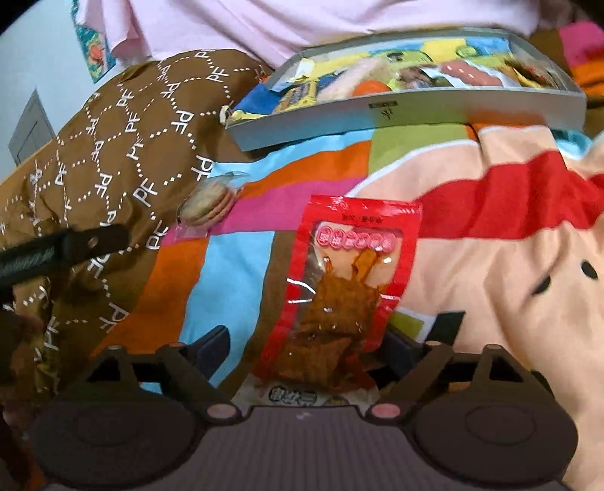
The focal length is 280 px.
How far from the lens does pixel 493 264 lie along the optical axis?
142 mm

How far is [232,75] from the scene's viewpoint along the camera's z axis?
0.33 m

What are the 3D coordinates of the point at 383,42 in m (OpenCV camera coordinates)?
(0.121, -0.338, 0.318)

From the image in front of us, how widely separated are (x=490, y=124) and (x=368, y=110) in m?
0.10

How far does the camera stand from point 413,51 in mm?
298

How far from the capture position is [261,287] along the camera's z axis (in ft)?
0.65

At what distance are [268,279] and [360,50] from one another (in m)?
0.39

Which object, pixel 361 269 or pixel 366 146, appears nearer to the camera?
pixel 361 269

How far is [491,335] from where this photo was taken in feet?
0.40

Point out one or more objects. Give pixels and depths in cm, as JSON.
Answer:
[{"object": "red packet", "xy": [339, 286], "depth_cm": 17.3}]

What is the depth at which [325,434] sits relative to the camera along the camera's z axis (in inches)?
1.95

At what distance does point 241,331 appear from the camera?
0.18m

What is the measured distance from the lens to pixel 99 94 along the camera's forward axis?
1.152 feet

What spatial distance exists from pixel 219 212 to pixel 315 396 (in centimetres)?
16.1

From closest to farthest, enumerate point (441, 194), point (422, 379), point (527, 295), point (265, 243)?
point (422, 379)
point (527, 295)
point (441, 194)
point (265, 243)

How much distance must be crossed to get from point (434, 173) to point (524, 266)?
0.284 ft

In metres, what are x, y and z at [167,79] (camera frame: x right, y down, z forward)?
(-0.201, -0.270, 0.311)
